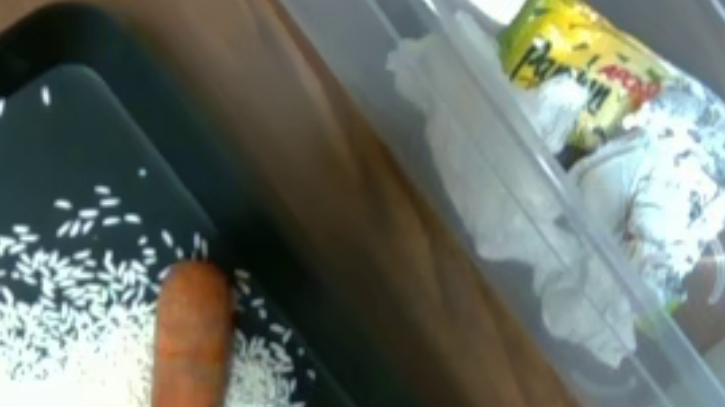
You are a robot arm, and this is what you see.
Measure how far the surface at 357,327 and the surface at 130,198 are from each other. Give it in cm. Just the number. 10.0
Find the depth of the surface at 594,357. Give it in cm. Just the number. 35.4
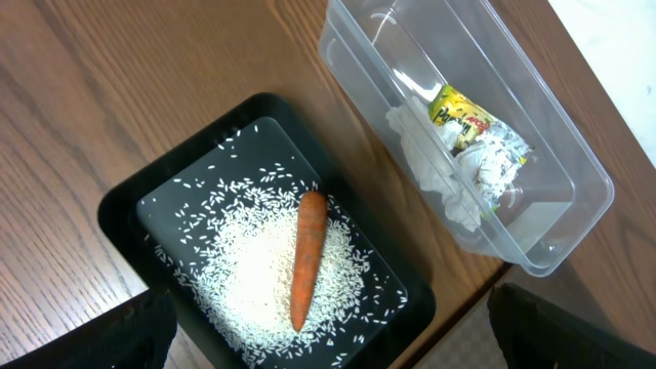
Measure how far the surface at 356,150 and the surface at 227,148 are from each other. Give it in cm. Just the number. 13.3
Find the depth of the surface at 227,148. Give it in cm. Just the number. 32.5
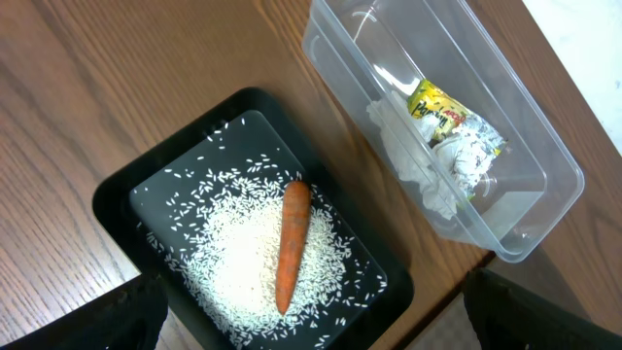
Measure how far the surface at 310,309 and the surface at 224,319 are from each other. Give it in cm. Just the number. 8.7
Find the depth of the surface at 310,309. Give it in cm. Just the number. 32.7
